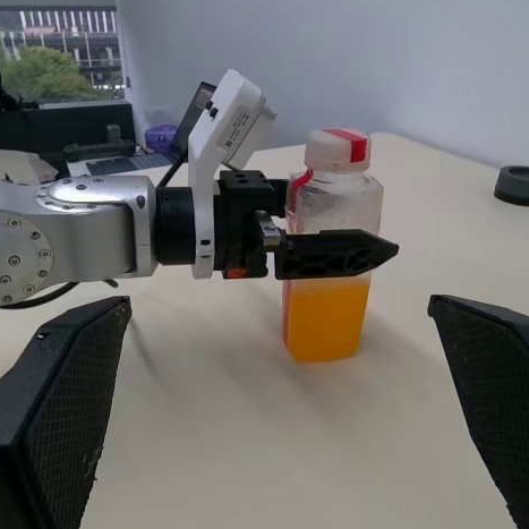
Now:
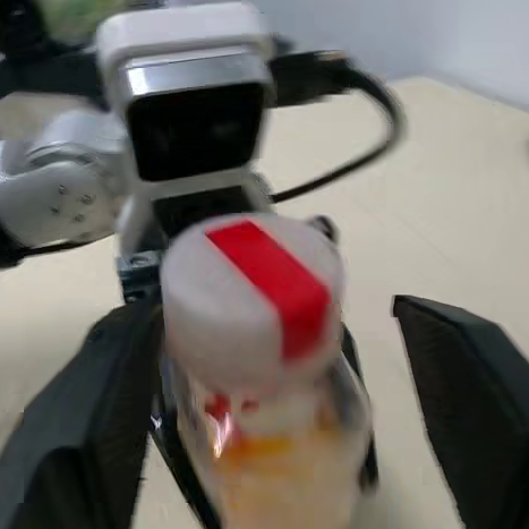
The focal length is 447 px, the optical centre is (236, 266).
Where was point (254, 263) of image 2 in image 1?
moved
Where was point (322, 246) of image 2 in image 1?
moved
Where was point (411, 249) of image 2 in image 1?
[401, 290]
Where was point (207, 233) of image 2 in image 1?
moved
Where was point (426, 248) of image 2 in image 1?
[415, 289]
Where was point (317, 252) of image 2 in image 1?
moved
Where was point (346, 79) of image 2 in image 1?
moved
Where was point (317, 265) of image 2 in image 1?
moved
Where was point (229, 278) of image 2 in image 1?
moved
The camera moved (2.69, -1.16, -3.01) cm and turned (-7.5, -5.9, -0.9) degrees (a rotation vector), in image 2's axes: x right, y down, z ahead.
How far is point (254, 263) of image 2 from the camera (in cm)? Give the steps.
Match in image 1: it moved, so can't triangulate
Depth: about 9.8 cm
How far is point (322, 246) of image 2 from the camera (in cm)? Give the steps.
Match in image 1: it moved, so can't triangulate
Depth: about 10.5 cm
